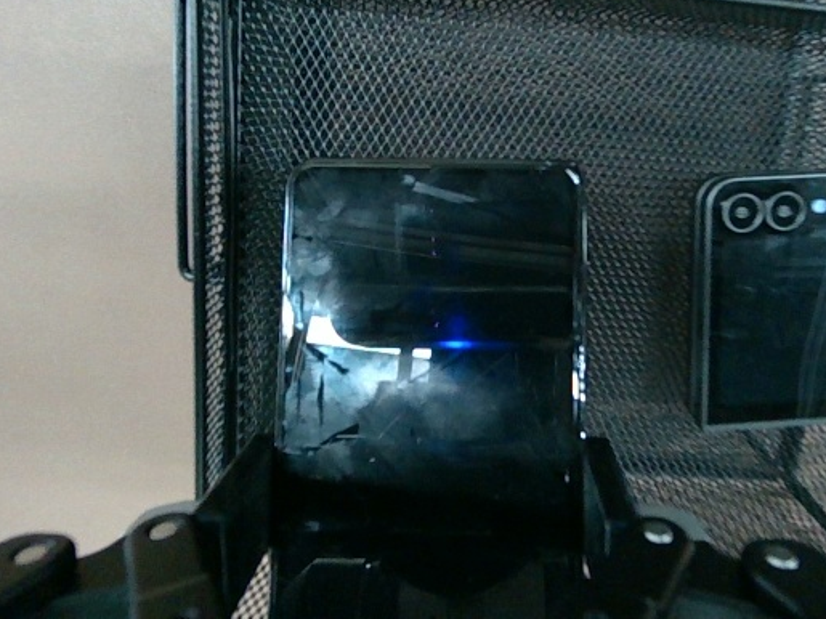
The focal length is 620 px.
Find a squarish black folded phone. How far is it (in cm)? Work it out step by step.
Position in the image: (813, 299)
Edges: (812, 173), (812, 420)
Apparent span = 420 - 173 = 247 px
Physical span ≈ 8.0 cm
Depth = focal length · physical span / apparent span = 620 · 8.0 / 247 = 20.1 cm
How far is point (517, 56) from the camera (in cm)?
31.0
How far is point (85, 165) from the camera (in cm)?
31.1
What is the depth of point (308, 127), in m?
0.216
